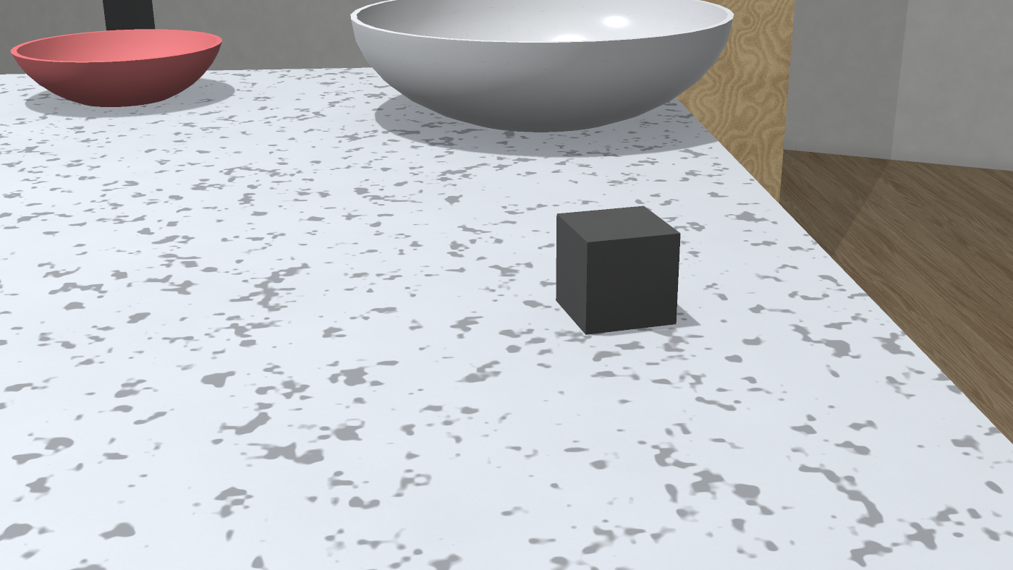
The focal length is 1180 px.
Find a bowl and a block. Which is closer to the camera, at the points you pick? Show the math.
Bowl: pixel (119, 74), depth ≈ 59.6 cm
Block: pixel (617, 269), depth ≈ 33.1 cm
Comparison: 33.1 < 59.6
Answer: block
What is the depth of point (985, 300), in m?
2.702
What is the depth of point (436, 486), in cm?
25.8
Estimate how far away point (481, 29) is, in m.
0.668
